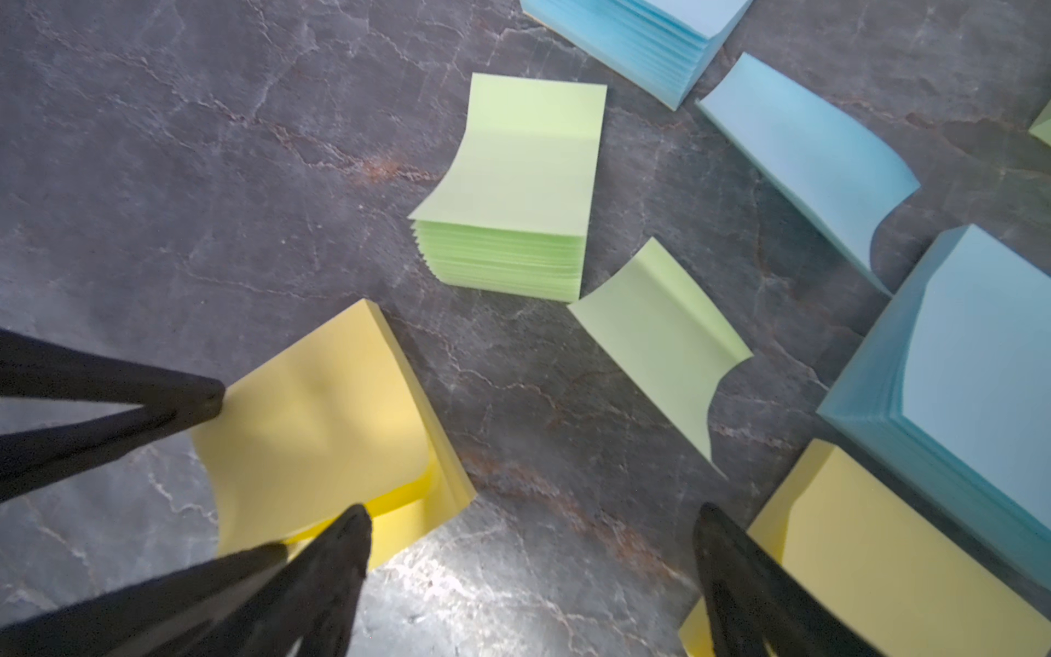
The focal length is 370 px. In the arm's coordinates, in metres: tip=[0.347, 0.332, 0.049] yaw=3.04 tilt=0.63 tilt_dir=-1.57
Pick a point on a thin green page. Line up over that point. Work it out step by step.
Thin green page: pixel (651, 318)
Spot straight below the gripper: (537, 490)
Gap right in the picture ~ 0.041 m
Gap up in the picture ~ 0.057 m
Picture right, in the arm's axes = (cos(yaw), sin(yaw)) = (cos(3.04), sin(3.04)) = (-0.995, 0.101)
Picture up, in the arm's axes = (-sin(yaw), cos(yaw)) = (-0.101, -0.995)
Move = gap right * picture right + gap up * picture up = 0.041 * (-0.995, 0.101) + 0.057 * (-0.101, -0.995) = (-0.047, -0.053) m
Target = tip + move = (0.347, 0.332) + (-0.047, -0.053) = (0.300, 0.279) m
Distance to move = sqrt((-0.047)**2 + (-0.053)**2) = 0.071 m
Lined up to begin with (within 0.02 m)? 0.071 >= 0.02, so no
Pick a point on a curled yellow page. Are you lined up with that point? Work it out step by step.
Curled yellow page: pixel (848, 539)
Spot straight below the gripper: (537, 490)
Gap right in the picture ~ 0.094 m
Gap up in the picture ~ -0.007 m
Picture right, in the arm's axes = (cos(yaw), sin(yaw)) = (cos(3.04), sin(3.04)) = (-0.995, 0.101)
Picture up, in the arm's axes = (-sin(yaw), cos(yaw)) = (-0.101, -0.995)
Move = gap right * picture right + gap up * picture up = 0.094 * (-0.995, 0.101) + (-0.007) * (-0.101, -0.995) = (-0.093, 0.016) m
Target = tip + move = (0.347, 0.332) + (-0.093, 0.016) = (0.254, 0.348) m
Distance to move = sqrt((-0.093)**2 + 0.016**2) = 0.094 m
Lined up (within 0.02 m)? 0.094 >= 0.02, so no
